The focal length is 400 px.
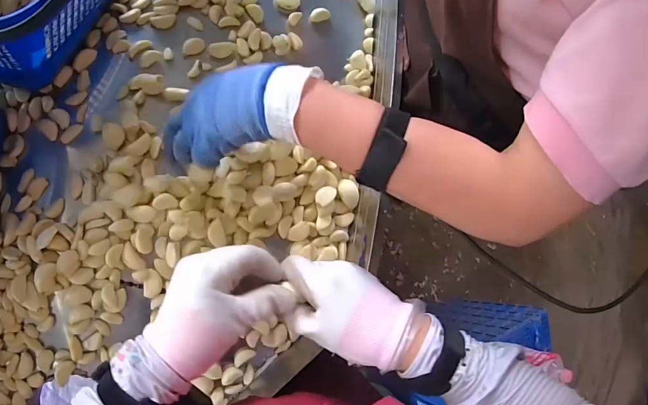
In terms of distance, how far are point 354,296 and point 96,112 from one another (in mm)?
345

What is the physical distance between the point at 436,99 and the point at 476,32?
14.3 cm

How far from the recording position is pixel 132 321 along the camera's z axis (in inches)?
15.63

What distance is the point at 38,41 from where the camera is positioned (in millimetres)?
272

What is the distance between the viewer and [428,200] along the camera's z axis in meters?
0.301

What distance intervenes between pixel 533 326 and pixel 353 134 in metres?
0.978

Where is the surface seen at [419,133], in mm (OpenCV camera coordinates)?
(72, -53, 290)

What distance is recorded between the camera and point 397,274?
1428mm

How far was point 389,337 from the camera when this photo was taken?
296mm

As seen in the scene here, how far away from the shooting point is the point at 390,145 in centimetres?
29.1

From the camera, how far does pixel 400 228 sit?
1.414 m

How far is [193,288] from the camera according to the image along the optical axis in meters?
0.278

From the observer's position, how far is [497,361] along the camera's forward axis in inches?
11.79

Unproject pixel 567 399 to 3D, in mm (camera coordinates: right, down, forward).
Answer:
(229, 158, 275)

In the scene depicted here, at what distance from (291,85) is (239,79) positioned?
0.052 metres

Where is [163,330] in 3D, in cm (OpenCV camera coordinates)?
(-12.0, 9.6, 27.1)
